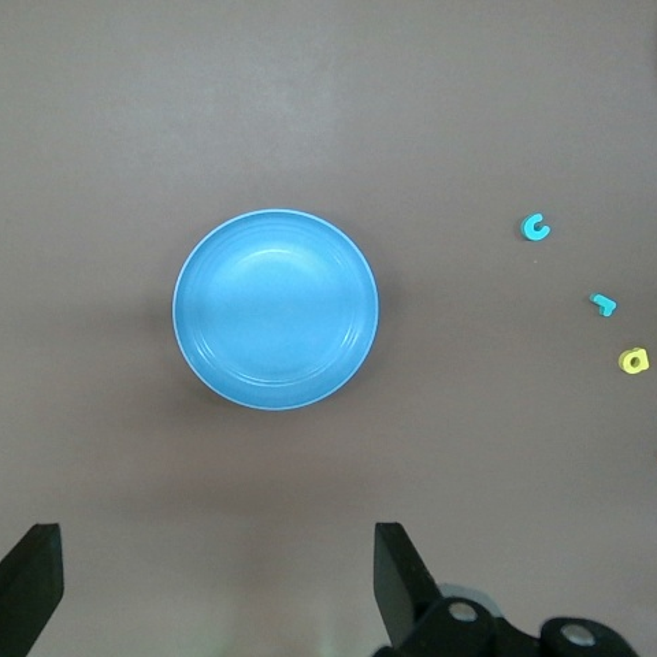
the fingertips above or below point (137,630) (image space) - Above
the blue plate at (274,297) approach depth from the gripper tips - 36.9cm
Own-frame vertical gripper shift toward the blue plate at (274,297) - Up
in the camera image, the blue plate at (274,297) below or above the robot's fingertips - Above
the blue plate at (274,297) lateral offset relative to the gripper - 3.0cm right
